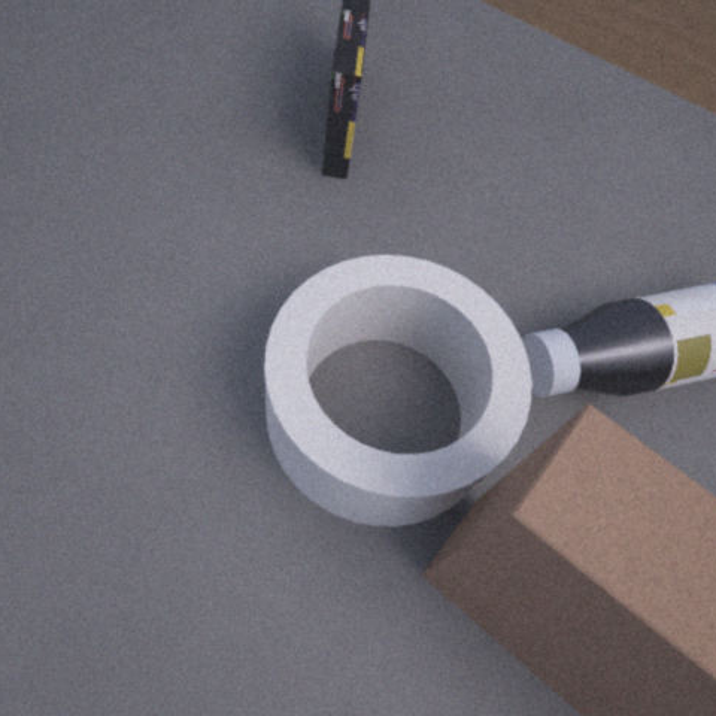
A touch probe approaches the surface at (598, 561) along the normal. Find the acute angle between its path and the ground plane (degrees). 90
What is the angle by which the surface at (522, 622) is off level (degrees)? 90
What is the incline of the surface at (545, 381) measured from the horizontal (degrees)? 90
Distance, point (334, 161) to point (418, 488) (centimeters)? 20
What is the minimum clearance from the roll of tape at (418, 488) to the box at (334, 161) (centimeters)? 9
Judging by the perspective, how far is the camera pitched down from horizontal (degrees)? 61
